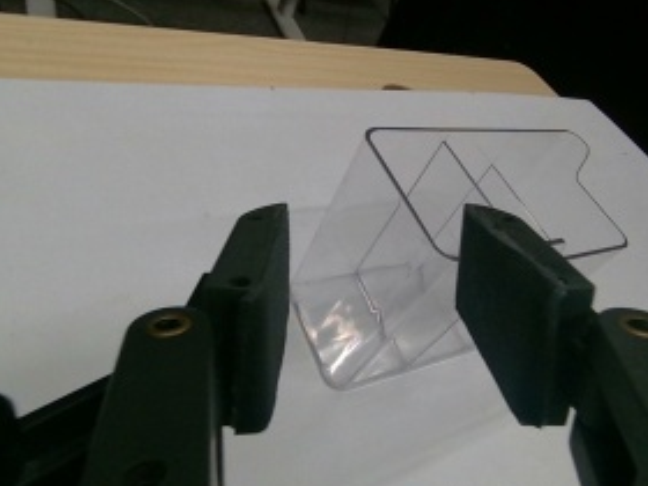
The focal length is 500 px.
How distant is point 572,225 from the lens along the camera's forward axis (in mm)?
243

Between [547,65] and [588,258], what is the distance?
951mm

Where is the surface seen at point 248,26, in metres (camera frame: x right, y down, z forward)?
(-0.245, -0.707, 1.644)

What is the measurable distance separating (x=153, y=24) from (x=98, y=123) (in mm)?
1378

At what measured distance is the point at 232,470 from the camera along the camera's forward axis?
7.52 inches

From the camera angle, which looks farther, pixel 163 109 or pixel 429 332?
pixel 163 109

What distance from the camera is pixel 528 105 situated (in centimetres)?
48.4

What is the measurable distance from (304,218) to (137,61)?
181mm

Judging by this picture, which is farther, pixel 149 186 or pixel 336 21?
pixel 336 21

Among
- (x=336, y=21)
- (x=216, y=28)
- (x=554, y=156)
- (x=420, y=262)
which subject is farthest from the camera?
(x=336, y=21)

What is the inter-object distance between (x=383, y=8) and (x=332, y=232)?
2.121m

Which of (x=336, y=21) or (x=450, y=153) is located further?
(x=336, y=21)

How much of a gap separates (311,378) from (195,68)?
0.258 meters

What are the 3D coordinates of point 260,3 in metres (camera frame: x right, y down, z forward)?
(-0.223, -0.841, 1.763)

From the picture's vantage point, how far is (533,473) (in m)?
0.234

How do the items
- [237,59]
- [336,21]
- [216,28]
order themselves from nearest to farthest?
1. [237,59]
2. [216,28]
3. [336,21]

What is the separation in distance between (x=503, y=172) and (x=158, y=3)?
159.9 cm

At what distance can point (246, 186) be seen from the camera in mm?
288

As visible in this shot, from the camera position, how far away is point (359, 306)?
0.655 ft

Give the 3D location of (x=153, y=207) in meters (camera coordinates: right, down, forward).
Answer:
(-0.086, -0.018, 0.257)

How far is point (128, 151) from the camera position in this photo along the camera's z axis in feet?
0.903

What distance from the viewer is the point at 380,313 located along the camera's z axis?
0.188m

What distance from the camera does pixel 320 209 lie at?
0.295 meters
